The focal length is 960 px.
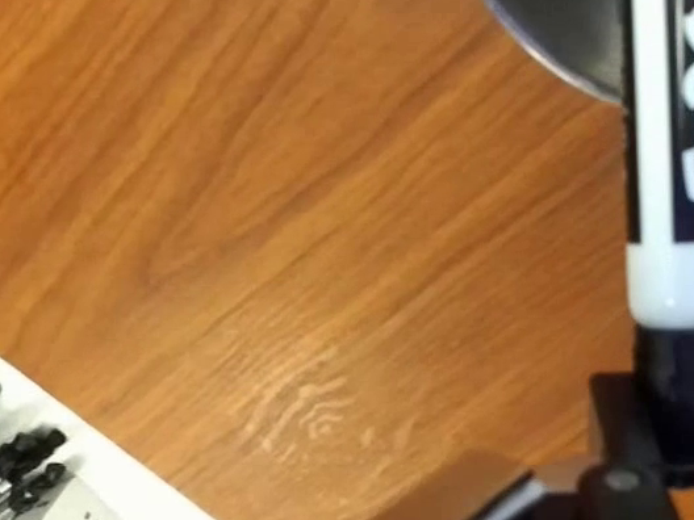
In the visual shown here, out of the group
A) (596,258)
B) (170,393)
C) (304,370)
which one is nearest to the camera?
(596,258)

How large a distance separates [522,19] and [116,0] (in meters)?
0.135

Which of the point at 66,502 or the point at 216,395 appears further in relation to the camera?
the point at 66,502

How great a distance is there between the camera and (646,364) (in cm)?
14.9

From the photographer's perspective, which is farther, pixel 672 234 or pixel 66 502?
pixel 66 502

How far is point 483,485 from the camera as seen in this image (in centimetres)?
11.9

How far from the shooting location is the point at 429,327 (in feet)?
0.983

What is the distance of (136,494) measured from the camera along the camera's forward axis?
1605 mm

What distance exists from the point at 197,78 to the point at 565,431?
0.153 metres

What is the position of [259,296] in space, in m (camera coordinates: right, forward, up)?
(-0.027, 0.316, -0.012)

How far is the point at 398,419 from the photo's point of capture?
323 millimetres

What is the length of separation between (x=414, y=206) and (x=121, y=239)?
0.099 metres

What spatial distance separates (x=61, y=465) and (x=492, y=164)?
1.382 metres

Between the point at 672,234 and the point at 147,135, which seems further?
the point at 147,135

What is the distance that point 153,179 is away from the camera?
307mm

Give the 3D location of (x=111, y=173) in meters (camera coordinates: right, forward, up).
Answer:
(-0.069, 0.311, 0.025)

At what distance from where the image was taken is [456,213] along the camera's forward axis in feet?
0.905

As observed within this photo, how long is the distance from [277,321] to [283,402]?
0.034 metres

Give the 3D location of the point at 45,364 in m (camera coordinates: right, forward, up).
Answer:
(-0.104, 0.365, -0.038)

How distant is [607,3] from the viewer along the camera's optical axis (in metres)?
0.207

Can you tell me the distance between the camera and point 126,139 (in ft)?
0.993

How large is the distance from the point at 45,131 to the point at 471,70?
134mm

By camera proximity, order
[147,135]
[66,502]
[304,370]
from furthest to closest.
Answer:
[66,502]
[304,370]
[147,135]
